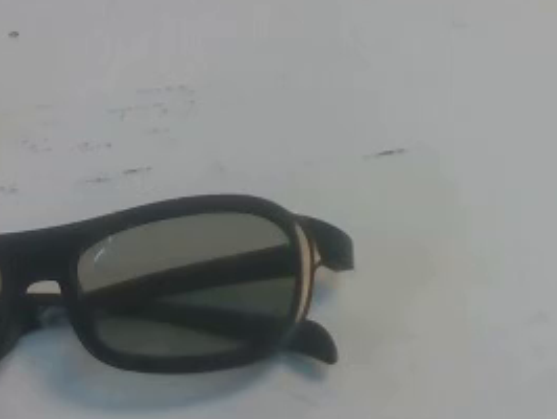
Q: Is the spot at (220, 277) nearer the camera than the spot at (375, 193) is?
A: yep
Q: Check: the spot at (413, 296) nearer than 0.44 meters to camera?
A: yep
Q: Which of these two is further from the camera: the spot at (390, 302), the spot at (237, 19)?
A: the spot at (237, 19)
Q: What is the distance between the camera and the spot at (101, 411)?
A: 0.319 meters
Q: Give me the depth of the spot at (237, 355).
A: 0.309 meters
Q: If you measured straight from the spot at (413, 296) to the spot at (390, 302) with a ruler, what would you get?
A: 0.006 meters
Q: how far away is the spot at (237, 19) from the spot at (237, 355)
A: 0.176 meters
